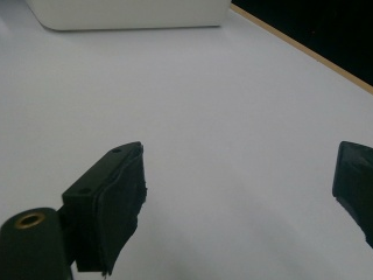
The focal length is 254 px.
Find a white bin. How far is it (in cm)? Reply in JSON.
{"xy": [127, 14], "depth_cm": 30.6}
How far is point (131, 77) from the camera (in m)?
0.25
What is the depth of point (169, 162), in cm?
18.8
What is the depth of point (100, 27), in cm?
29.8
